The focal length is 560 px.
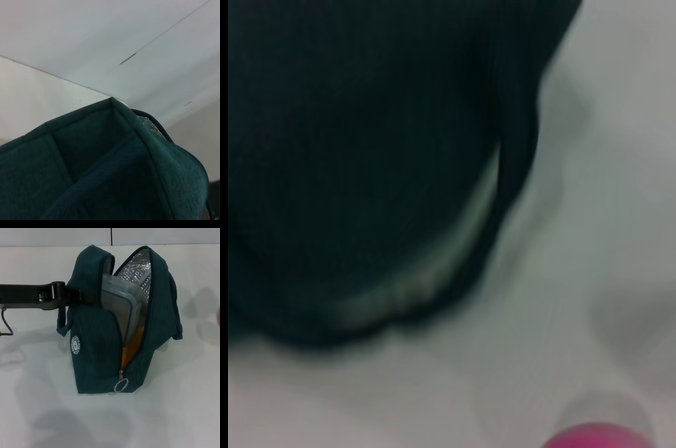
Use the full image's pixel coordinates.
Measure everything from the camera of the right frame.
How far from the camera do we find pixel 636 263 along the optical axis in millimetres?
326

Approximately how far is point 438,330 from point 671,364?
0.417 ft

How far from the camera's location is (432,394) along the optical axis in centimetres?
30.7

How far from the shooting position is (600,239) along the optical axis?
1.095 ft

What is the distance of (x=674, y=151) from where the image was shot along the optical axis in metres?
0.344

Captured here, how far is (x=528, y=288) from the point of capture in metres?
0.326

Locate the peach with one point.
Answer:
[598,437]

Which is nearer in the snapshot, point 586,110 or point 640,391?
point 640,391

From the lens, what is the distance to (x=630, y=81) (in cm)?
35.8

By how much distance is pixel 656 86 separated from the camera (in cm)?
35.7

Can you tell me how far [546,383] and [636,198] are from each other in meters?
0.123

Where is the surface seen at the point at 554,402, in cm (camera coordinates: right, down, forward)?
(5.5, 9.5, 30.1)

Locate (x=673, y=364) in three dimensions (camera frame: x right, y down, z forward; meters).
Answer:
(0.119, 0.075, 0.305)

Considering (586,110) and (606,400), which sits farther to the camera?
(586,110)

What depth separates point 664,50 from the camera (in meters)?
0.365

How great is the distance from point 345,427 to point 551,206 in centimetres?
17.2

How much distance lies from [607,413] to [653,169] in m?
0.144
